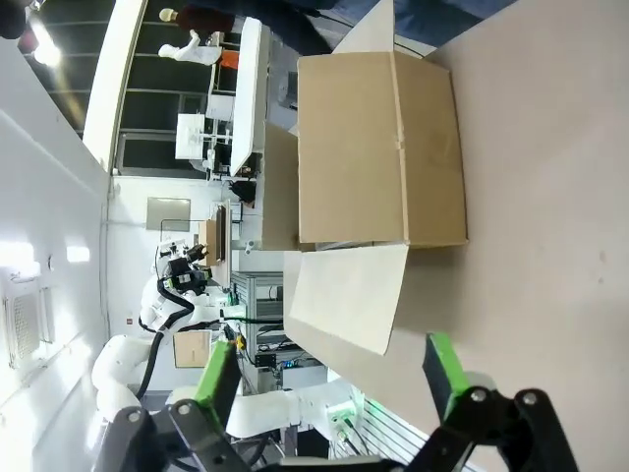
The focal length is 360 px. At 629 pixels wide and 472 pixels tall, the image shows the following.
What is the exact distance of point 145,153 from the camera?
4866 mm

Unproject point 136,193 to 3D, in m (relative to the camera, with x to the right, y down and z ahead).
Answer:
(-2.684, -0.756, 4.852)

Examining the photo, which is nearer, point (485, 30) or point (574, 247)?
point (574, 247)

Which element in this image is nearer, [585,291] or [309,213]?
[585,291]

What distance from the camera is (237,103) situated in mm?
2100

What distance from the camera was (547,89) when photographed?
30.5cm

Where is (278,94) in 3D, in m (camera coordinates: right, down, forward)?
(-0.288, -1.164, 2.620)

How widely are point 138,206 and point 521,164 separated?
5.382 m

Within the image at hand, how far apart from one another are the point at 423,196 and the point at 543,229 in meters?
0.146

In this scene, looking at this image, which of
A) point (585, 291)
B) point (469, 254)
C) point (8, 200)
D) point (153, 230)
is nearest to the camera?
point (585, 291)

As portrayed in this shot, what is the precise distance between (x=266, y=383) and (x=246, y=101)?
1.933 meters

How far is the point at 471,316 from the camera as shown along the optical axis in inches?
16.62

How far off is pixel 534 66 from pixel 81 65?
222.49 inches

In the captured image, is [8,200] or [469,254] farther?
[8,200]

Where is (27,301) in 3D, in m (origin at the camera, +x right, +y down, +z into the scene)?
(-2.343, 0.468, 2.196)

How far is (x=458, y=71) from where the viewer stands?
0.435 metres

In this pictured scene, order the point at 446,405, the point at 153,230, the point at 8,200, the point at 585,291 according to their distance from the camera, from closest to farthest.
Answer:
1. the point at 446,405
2. the point at 585,291
3. the point at 8,200
4. the point at 153,230

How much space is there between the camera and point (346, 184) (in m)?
0.465

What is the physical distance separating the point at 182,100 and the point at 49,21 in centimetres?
271.8

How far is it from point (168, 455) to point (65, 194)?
4103 mm

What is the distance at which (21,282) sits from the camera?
2.120 metres

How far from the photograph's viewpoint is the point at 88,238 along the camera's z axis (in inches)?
157.27

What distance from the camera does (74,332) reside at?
3304mm
